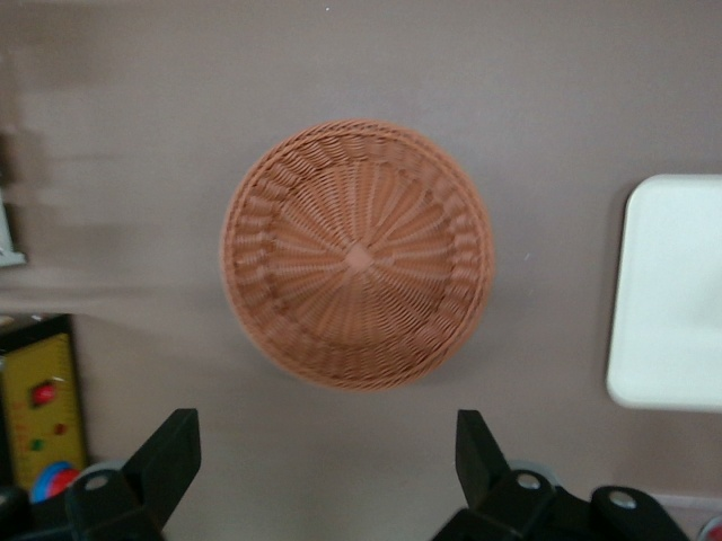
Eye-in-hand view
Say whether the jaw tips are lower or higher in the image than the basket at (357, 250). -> lower
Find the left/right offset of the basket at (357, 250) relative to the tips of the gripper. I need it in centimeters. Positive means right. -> 0.6
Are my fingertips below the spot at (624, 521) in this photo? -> no
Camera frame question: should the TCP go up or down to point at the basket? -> up
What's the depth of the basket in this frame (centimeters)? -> 51.2
